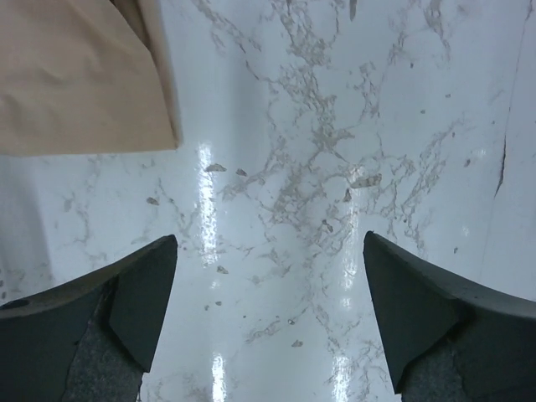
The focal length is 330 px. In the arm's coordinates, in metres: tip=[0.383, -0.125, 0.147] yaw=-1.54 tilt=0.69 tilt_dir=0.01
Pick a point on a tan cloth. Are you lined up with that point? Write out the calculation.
Tan cloth: at (82, 90)
Where the gripper would land if lowered vertically: (269, 195)
Gap right in the picture: about -0.137 m
Gap up in the picture: about 0.083 m
Picture right, in the arm's axes = (cos(yaw), sin(yaw)) = (cos(-1.54), sin(-1.54)) = (0.031, -1.000)
Picture up, in the arm's axes = (-sin(yaw), cos(yaw)) = (1.000, 0.031)
Move = gap right * picture right + gap up * picture up = -0.137 * (0.031, -1.000) + 0.083 * (1.000, 0.031) = (0.079, 0.140) m
Goal = tip + move = (0.383, -0.125) + (0.079, 0.140) = (0.462, 0.015) m
Distance to move = sqrt(0.079^2 + 0.140^2) = 0.161 m
Lined up (within 0.02 m)? 0.161 >= 0.02, so no
